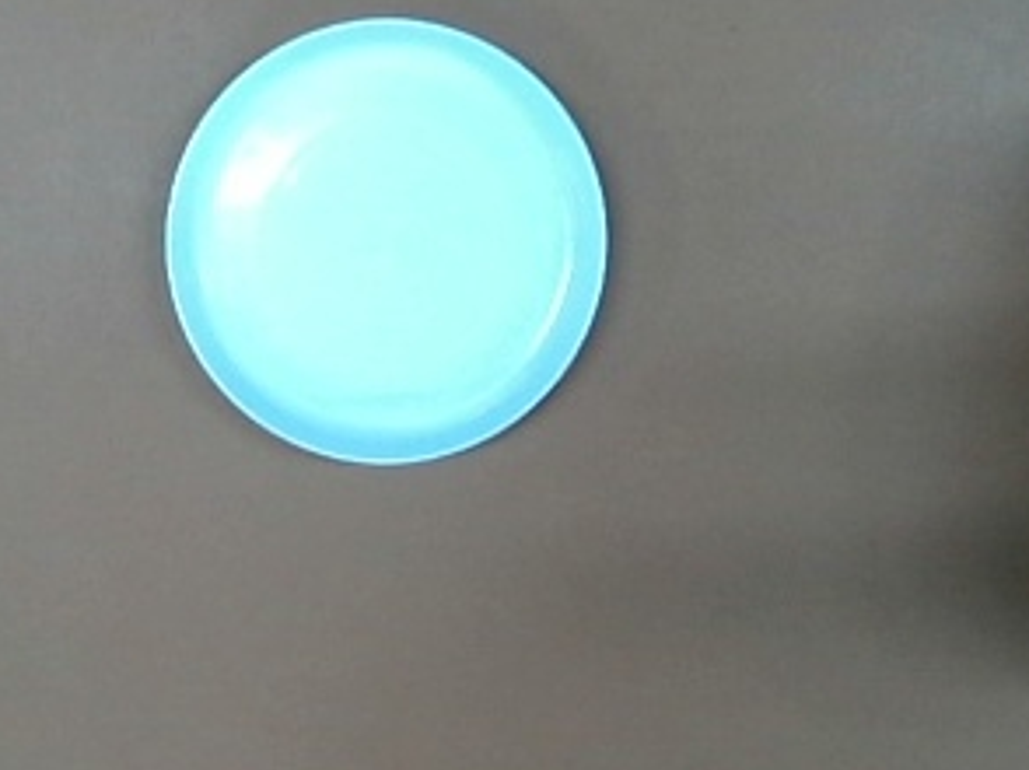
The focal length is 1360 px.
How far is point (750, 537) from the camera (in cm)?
59.8
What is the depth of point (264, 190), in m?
0.578
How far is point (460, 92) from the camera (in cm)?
56.7
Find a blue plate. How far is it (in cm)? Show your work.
Pixel: (390, 236)
Edge pixels: (288, 44), (485, 438)
Span in pixels = sqrt((485 - 288)^2 + (438 - 44)^2) = 441 px
True span ≈ 18.4 cm
Depth = focal length * true span / span in pixels = 1360 * 18.4 / 441 = 56.7 cm
